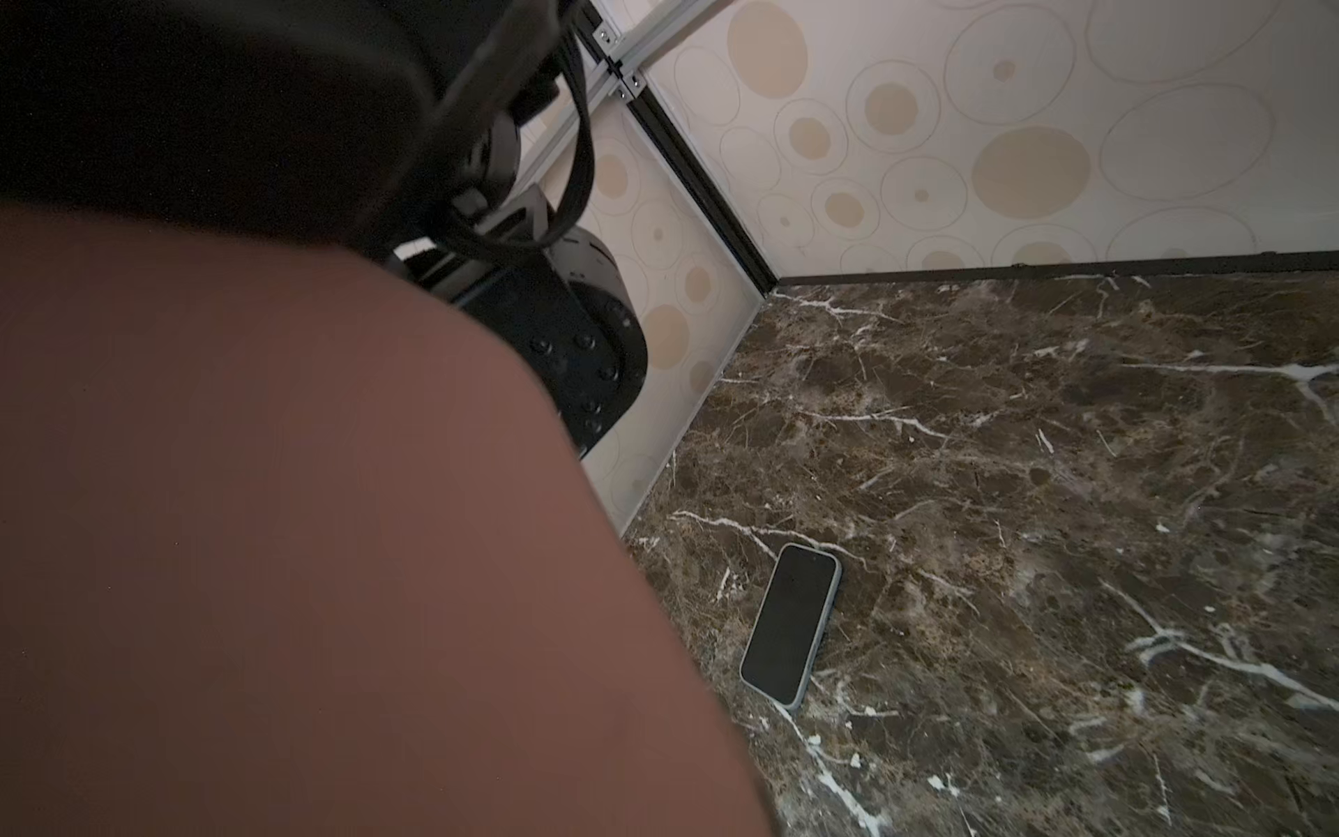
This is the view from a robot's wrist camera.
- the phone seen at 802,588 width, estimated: 7.1 centimeters
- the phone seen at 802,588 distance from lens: 50.9 centimeters
